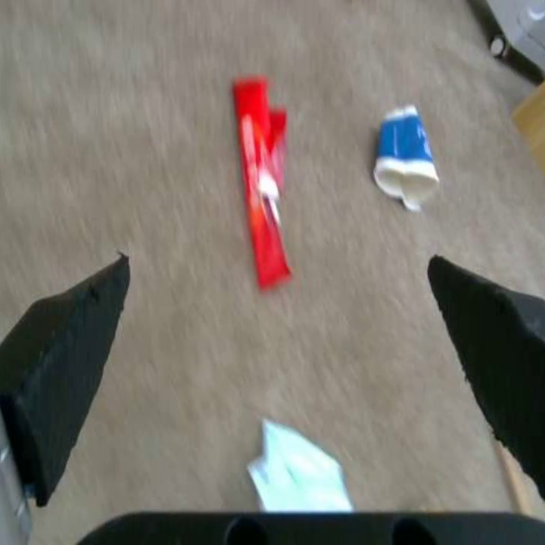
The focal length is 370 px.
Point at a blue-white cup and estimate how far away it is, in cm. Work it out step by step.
Pixel: (406, 154)
Opposite edges: (373, 169), (431, 153)
Size in the image = √((431 − 373)² + (169 − 153)²) = 60 px
Physical size ≈ 9.1 cm
Depth = focal length × physical size ÷ size in the image = 370 × 9.1 ÷ 60 = 56.1 cm
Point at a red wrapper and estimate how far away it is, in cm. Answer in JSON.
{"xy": [263, 182], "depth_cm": 43.8}
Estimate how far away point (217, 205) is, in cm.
41.4
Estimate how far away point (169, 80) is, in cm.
44.0
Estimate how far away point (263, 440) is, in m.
0.343
